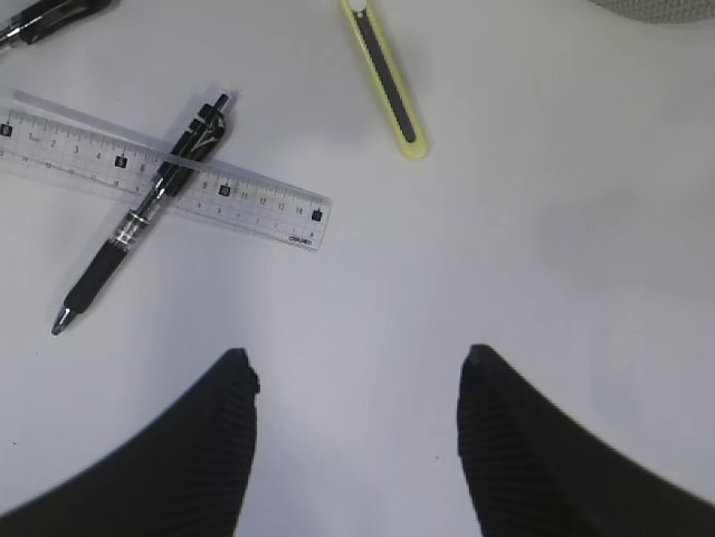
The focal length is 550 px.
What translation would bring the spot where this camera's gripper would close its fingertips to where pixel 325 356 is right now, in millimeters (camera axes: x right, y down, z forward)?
(-18, 35, 184)

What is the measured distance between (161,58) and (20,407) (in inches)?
7.58

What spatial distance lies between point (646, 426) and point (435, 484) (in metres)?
0.13

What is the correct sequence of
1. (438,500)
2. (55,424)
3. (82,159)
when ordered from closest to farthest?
(82,159) → (55,424) → (438,500)

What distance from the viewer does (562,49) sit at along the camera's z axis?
307mm

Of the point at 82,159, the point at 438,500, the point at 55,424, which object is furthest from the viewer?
the point at 438,500

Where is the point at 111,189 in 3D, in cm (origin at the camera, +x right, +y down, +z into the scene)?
(-12.5, -2.9, 27.7)

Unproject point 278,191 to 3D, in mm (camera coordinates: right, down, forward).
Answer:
(-43, -30, 291)

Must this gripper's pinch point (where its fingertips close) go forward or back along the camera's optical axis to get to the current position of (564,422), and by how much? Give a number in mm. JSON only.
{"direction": "back", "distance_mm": 34}

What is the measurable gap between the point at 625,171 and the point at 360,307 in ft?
0.56

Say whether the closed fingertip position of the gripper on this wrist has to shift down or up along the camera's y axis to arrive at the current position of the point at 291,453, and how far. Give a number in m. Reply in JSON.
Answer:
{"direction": "down", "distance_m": 0.089}

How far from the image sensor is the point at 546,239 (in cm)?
31.7

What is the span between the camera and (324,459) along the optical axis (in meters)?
0.31

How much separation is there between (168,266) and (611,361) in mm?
260

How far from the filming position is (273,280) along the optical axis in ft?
0.97

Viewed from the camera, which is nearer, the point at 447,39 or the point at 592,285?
the point at 447,39

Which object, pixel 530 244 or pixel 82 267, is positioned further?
pixel 530 244

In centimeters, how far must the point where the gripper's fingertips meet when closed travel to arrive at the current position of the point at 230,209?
18.4

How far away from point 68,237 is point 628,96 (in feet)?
1.03

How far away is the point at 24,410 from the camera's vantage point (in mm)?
285

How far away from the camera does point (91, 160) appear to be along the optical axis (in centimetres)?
26.5

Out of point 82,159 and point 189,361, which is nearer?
point 82,159

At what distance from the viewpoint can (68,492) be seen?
0.221 ft

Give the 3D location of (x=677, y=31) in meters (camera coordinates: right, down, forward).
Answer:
(0.181, -0.123, 0.315)

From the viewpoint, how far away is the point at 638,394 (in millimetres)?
334

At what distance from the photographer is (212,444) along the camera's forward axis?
0.282 ft

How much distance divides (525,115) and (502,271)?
8.8 cm
